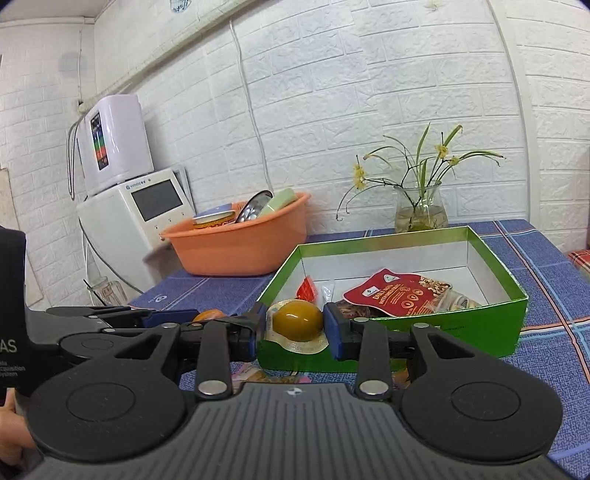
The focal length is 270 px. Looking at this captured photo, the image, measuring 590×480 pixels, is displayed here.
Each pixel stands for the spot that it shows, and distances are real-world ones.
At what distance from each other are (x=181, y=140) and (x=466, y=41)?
2.797ft

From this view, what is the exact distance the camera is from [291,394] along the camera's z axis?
0.06 metres

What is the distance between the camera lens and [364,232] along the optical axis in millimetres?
659

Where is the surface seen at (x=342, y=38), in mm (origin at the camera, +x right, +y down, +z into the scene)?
(110, -471, 509)

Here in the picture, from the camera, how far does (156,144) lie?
840mm

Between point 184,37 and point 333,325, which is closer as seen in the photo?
point 333,325

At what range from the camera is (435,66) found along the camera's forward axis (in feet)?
1.50

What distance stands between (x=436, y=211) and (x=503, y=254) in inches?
6.04

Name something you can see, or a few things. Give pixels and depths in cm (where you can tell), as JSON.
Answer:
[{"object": "red nut bag", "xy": [398, 295], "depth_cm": 31.5}, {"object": "green box", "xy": [454, 328]}, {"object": "glass vase", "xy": [420, 210]}, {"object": "yellow-brown jelly cup", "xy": [297, 320], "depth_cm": 12.5}, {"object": "orange basin", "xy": [243, 240], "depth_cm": 49.1}]

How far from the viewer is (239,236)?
1.599 feet

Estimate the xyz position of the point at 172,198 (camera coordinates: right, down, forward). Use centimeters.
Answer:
(-38.3, -13.1, 78.4)

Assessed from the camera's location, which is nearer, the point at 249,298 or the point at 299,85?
the point at 249,298

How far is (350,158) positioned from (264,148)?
229mm

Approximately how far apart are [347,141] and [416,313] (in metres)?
0.45

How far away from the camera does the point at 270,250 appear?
1.685ft

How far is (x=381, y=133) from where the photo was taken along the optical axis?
0.57 metres

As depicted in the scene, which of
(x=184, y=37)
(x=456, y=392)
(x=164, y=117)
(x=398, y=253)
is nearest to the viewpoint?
(x=456, y=392)

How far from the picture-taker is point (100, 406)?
1.57 inches
